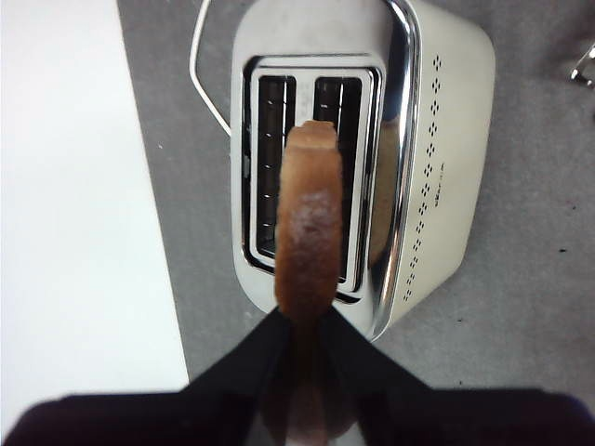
Operator: What's the distance to the spot at pixel (x=265, y=416) from the camera position? No need to be exact.
Robot: 8 centimetres.
Operator: what is distance of the spot at pixel (x=200, y=194) to the camera
No need to be exact.
Robot: 68 centimetres.
Operator: From where this photo was taken, how far away is the spot at pixel (x=199, y=117)? No need to be exact.
Robot: 63 centimetres.
Operator: How far off is the spot at pixel (x=360, y=89) from whoever took this picture? No need to be exact.
Robot: 26 centimetres.
Operator: Can you measure the spot at pixel (x=265, y=416) to the spot at pixel (x=286, y=106)? No need to be exact.
Robot: 28 centimetres.
Operator: Less than 28 centimetres between the lens and the spot at pixel (x=318, y=432)?
Robot: Yes.
Operator: From where this photo was taken, how far away is the spot at pixel (x=286, y=106)? No need to be exact.
Robot: 32 centimetres.
Operator: How much is the distance from the spot at pixel (x=200, y=194) to the spot at pixel (x=360, y=89)? No need to be exact.
Robot: 46 centimetres.
